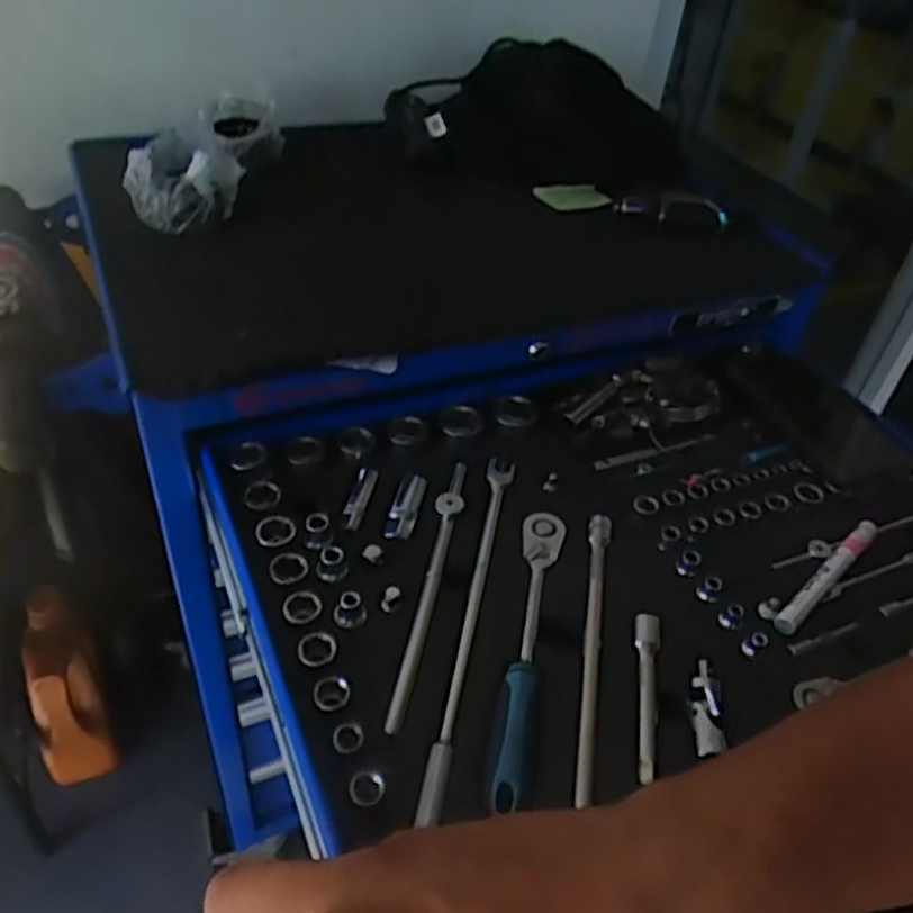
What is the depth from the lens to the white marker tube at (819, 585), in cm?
59.1
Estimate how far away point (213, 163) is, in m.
0.779
